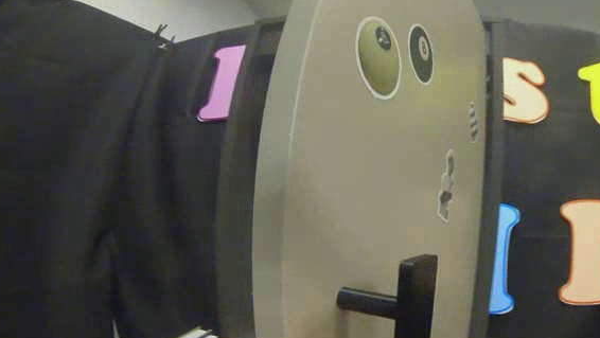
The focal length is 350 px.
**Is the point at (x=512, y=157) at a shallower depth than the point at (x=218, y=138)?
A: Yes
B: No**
A: Yes

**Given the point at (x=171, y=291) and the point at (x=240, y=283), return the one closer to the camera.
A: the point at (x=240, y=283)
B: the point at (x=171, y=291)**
A: the point at (x=240, y=283)

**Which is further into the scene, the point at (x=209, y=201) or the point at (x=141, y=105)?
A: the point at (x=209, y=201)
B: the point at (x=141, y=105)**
B: the point at (x=141, y=105)

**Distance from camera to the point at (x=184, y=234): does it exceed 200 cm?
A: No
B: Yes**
A: No

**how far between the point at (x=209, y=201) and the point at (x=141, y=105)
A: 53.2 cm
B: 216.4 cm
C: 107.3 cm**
A: 53.2 cm

